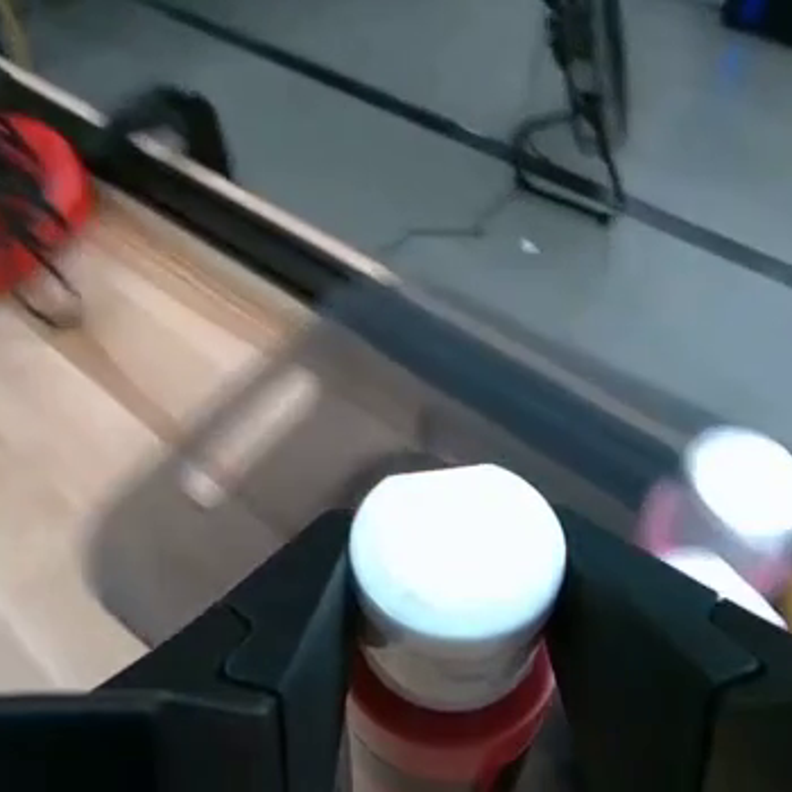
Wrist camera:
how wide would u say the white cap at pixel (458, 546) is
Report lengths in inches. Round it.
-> 1 inch
